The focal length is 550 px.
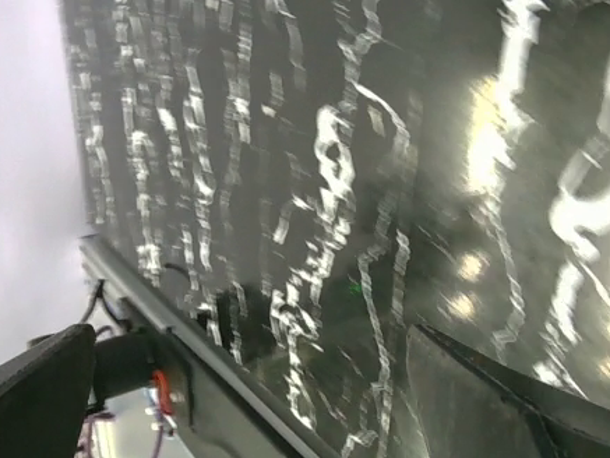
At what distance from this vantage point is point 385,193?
0.838ft

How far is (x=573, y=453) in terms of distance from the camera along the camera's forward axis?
0.073 meters

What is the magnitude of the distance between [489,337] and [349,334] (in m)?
0.091

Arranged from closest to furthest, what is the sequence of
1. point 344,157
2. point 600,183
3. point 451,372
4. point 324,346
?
1. point 451,372
2. point 600,183
3. point 344,157
4. point 324,346

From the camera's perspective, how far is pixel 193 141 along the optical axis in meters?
0.416

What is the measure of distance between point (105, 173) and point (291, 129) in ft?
1.308

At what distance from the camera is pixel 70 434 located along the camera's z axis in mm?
121

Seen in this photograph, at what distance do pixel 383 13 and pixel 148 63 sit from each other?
0.280 meters

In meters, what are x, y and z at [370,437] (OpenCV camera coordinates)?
(0.036, 0.114, 0.297)

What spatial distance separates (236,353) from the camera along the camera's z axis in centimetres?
42.1

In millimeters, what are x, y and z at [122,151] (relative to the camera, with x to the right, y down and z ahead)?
(-191, -81, 562)

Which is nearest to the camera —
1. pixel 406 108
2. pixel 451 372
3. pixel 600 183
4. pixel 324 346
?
pixel 451 372

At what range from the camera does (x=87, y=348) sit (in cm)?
13.4

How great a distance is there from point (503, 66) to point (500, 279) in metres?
0.077

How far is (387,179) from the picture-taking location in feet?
0.830

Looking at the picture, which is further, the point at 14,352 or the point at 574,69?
the point at 14,352

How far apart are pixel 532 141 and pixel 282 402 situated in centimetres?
25.3

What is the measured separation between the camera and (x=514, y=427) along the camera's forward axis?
0.089m

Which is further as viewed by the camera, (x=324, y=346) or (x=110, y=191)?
(x=110, y=191)

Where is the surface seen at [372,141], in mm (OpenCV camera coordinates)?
(30, -40, 257)

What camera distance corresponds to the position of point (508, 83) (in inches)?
7.75

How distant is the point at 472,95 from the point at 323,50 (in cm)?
9.1

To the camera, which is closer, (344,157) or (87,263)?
(344,157)
